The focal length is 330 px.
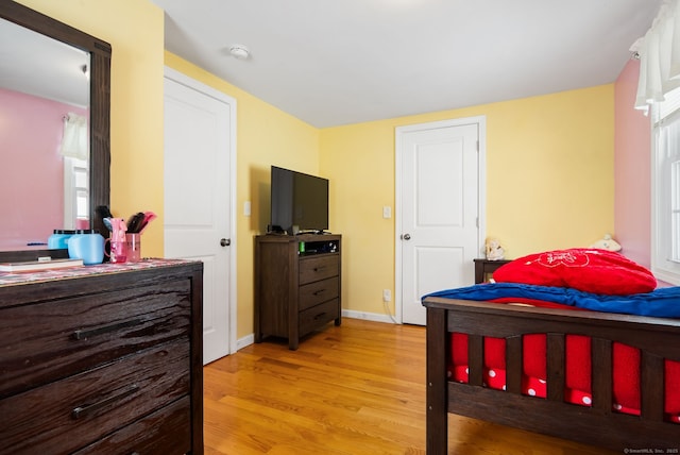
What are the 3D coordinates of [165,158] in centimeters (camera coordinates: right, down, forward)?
(-118, -46, 221)

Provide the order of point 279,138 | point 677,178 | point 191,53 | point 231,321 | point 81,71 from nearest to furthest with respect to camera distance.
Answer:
point 81,71 < point 677,178 < point 191,53 < point 231,321 < point 279,138

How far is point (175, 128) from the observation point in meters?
2.29

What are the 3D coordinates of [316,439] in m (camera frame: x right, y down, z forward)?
(-0.12, 1.02, 1.58)

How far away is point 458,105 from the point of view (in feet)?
10.5

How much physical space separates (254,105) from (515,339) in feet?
9.03

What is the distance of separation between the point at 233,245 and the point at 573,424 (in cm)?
240

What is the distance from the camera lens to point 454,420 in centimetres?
178

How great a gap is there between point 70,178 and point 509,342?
5.87 ft

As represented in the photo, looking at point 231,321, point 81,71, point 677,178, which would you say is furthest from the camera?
point 231,321

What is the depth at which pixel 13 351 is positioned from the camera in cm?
85

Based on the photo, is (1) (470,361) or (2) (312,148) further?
(2) (312,148)

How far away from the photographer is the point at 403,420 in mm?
1731

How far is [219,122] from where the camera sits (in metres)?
2.62

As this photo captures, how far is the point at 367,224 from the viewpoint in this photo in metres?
3.73

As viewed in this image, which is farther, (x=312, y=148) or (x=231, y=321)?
(x=312, y=148)

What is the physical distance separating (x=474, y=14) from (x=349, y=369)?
237cm

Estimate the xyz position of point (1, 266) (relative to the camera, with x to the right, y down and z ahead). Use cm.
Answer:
(-108, 12, 105)

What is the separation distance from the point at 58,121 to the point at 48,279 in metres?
0.73

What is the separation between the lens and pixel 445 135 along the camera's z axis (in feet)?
10.9

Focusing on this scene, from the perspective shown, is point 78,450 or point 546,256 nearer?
point 78,450

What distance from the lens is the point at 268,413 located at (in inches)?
71.2

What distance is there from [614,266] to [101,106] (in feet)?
6.89
